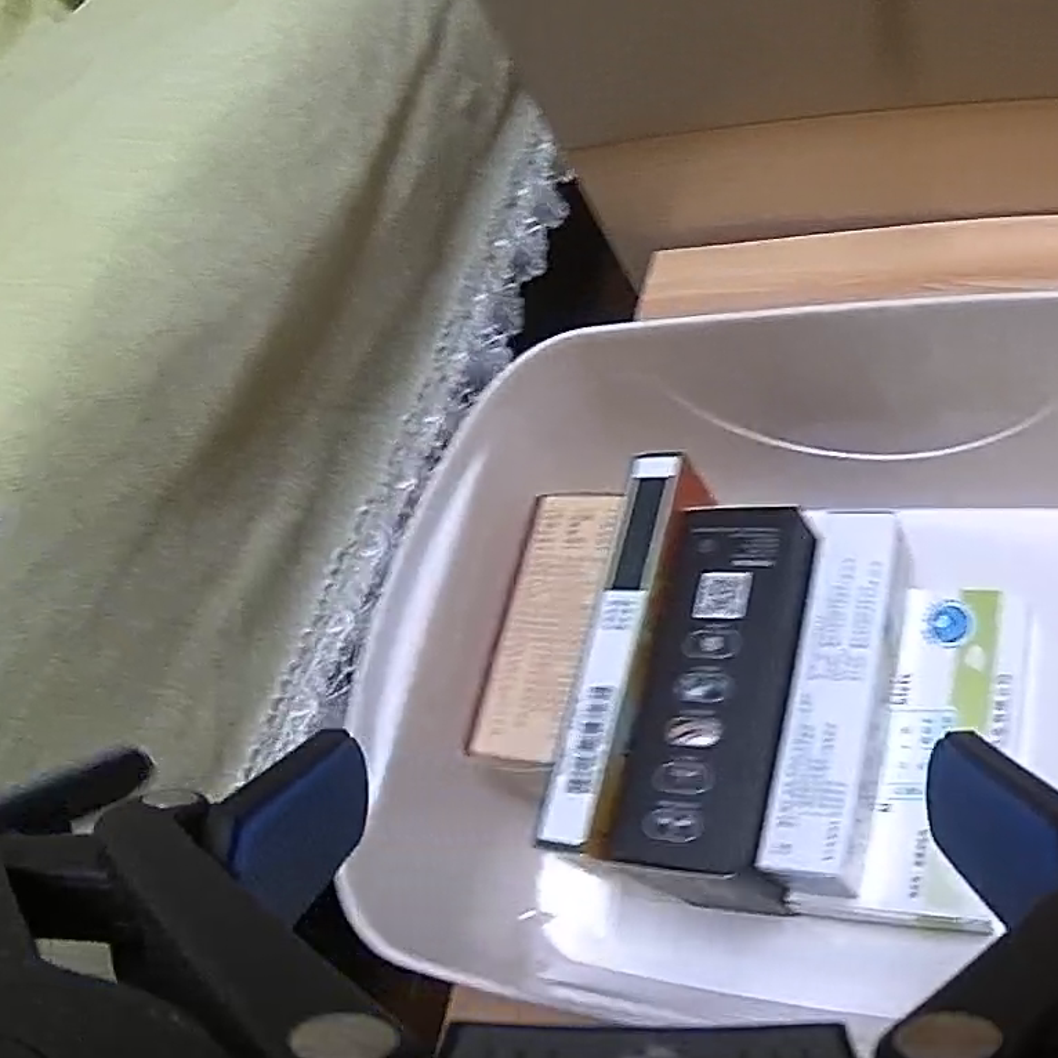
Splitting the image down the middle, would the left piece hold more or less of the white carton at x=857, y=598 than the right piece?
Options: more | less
less
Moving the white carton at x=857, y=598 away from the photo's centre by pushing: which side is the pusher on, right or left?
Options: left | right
left
